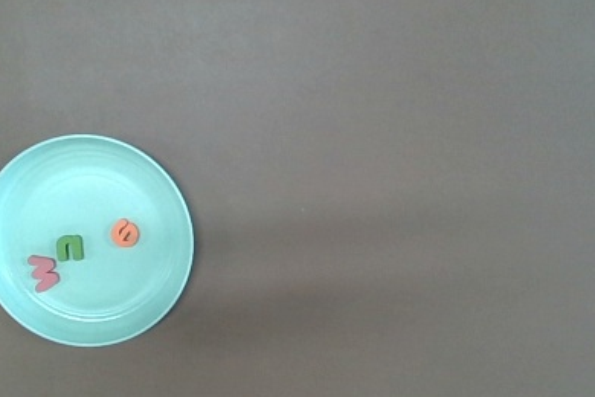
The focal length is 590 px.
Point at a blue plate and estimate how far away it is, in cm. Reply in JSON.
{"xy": [84, 220], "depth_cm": 55.9}
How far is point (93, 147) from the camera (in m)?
0.541
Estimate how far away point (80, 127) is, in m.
0.552
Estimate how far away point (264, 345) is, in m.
0.580
